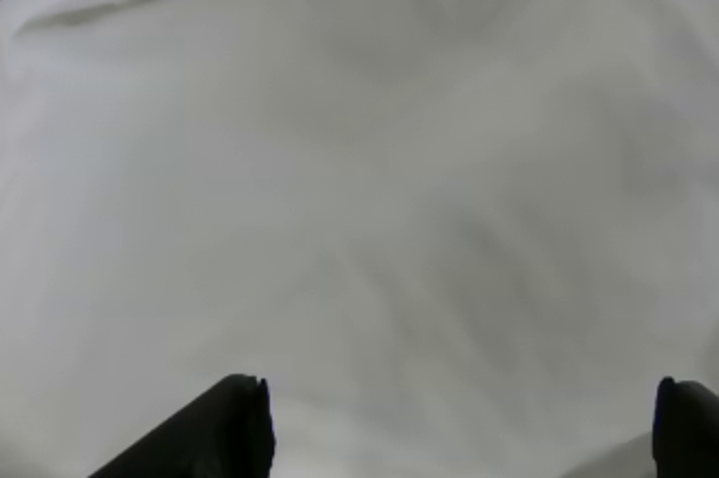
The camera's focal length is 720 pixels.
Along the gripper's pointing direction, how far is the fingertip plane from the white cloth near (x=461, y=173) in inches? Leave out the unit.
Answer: 3.8
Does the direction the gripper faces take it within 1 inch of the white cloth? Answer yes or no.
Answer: yes
